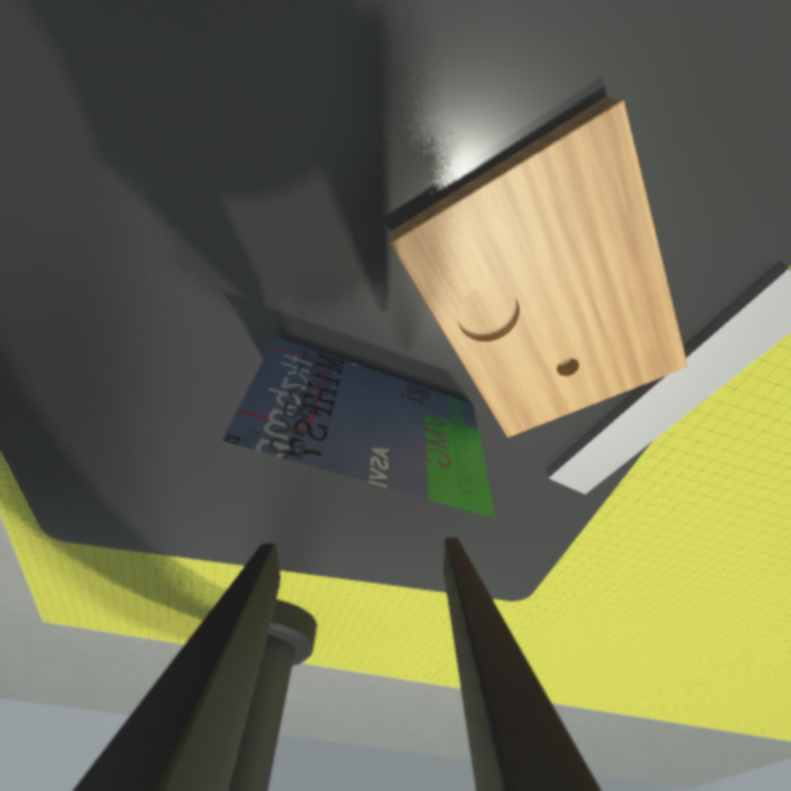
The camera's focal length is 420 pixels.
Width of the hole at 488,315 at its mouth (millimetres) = 26
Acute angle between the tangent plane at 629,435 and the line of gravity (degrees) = 90
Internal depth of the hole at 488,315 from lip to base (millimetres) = 5
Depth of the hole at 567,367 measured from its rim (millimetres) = 8
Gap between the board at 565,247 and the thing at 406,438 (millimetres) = 10
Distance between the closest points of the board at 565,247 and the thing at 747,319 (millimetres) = 5
